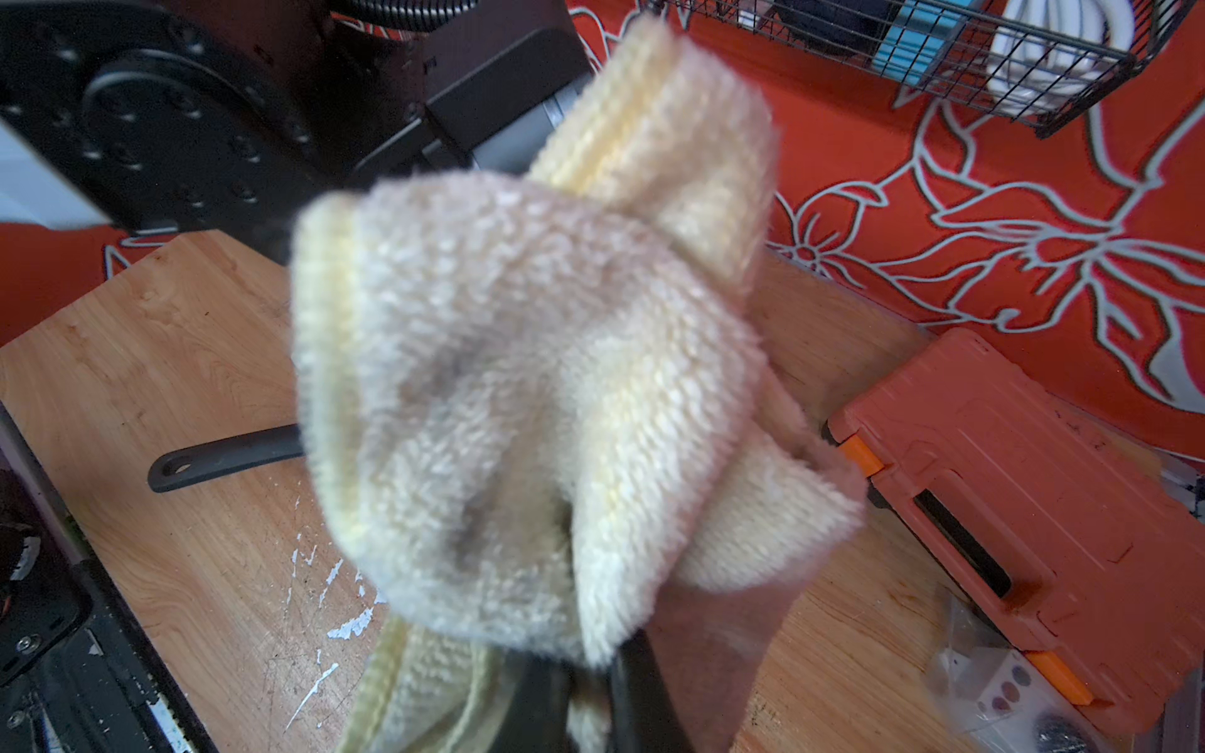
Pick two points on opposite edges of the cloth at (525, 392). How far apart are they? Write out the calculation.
True size: about 6.4 cm
Opposite edges: (306, 449), (755, 334)
Size in the image = sqrt((755 - 306)^2 + (449 - 334)^2) = 463 px
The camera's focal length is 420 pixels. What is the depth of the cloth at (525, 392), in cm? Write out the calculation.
Distance from the camera = focal length * true size / size in the image = 420 * 6.4 / 463 = 5.8 cm
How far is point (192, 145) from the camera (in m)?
0.127
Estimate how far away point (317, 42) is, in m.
0.142
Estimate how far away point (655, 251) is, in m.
0.058
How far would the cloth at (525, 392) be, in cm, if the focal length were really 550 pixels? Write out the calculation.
Distance from the camera = focal length * true size / size in the image = 550 * 6.4 / 463 = 7.6 cm
